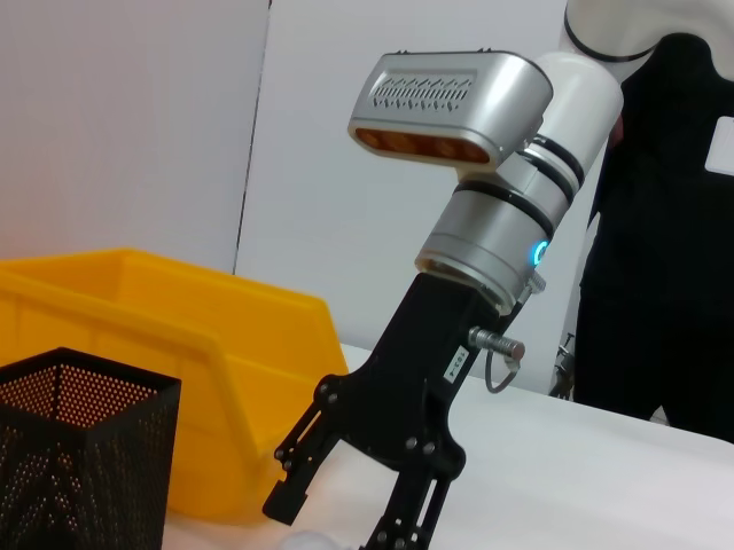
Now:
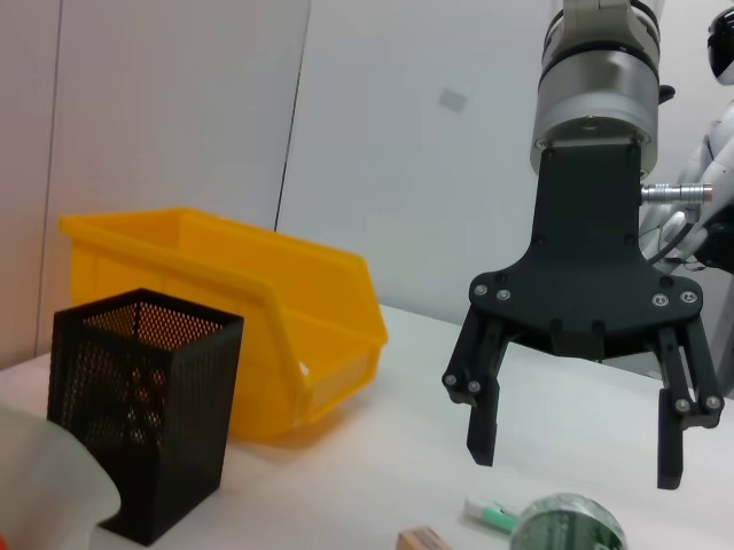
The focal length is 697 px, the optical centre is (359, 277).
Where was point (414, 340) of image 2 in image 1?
hidden
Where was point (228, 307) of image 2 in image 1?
[166, 367]
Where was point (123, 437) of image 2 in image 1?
[30, 534]
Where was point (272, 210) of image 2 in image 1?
[231, 245]
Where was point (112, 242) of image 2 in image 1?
[36, 291]
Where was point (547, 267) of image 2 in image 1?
moved
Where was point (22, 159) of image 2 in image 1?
out of view
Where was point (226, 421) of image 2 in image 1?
[162, 502]
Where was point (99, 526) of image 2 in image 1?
out of view
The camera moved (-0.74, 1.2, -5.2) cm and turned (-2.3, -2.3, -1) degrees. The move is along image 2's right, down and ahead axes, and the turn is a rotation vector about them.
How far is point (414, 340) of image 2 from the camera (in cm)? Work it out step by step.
Match in image 1: hidden, so can't triangulate
Depth by eye ~ 77.1 cm
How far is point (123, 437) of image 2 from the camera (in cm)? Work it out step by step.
Match in image 1: (30, 534)
Lens distortion: small
Corrected for the turn = (30, 534) rotated by (2.3, 2.3, 1) degrees = (64, 493)
Shift in x = 64 - 123 = -59 px
Pixels from centre = 64 - 359 = -295 px
Depth = (focal length * move right - pixels from centre * move ahead) / shift = (697 * (-0.74) - (-295) * (-5.2)) / (-59) = (-515.78 - 1534) / (-59) = -2049.78 / (-59) = 34.7 cm
